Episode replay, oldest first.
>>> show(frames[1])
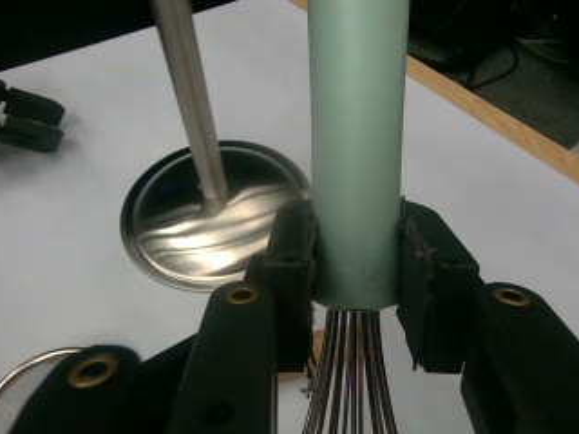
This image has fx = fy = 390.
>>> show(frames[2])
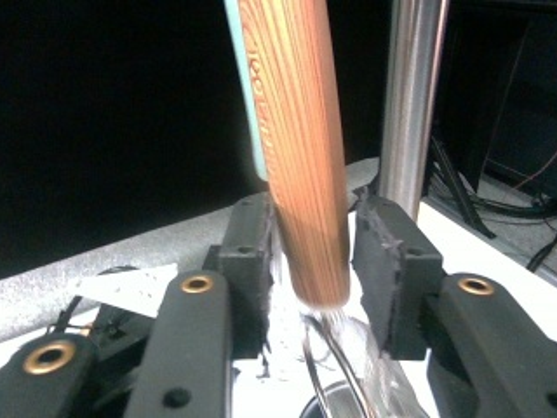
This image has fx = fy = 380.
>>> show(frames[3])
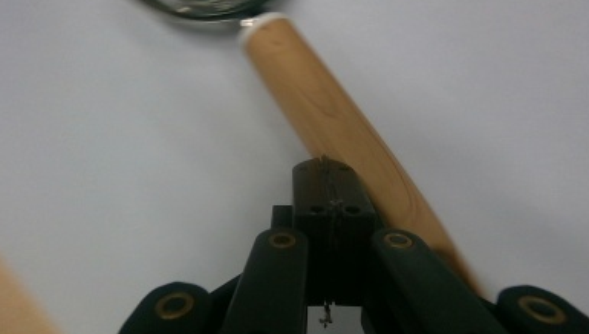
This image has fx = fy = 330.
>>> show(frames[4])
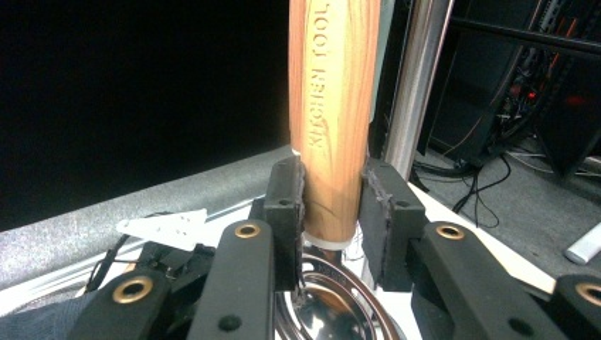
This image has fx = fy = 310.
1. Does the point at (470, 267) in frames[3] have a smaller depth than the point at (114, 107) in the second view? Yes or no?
yes
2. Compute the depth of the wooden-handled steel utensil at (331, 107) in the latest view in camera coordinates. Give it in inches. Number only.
3.5
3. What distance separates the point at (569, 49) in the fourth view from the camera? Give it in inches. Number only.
33.2
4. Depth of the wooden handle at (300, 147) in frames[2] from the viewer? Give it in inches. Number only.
3.6
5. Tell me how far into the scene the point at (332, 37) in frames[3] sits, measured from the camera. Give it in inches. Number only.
5.5
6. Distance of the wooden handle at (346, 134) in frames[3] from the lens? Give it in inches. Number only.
3.7
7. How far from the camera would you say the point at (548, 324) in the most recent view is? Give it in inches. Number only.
1.9
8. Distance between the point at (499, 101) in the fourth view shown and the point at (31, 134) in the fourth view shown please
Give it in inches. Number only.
70.4
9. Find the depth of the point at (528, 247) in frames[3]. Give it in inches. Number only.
4.5
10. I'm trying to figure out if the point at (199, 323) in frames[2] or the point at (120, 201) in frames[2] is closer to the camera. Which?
point at (199, 323) in frames[2]
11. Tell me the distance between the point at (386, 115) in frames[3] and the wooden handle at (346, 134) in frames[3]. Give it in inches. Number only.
1.6
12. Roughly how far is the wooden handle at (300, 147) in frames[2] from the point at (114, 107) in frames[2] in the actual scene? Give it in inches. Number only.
46.6
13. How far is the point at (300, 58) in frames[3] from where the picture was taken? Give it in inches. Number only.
3.8
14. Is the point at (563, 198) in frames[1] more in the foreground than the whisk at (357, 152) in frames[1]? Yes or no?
no
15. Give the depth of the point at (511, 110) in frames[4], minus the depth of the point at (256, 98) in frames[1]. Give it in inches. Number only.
47.4
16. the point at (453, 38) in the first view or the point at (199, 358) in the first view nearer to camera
point at (199, 358) in the first view
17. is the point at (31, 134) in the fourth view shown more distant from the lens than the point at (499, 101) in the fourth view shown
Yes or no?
no
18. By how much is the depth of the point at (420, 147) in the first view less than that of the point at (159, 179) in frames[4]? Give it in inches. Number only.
40.0
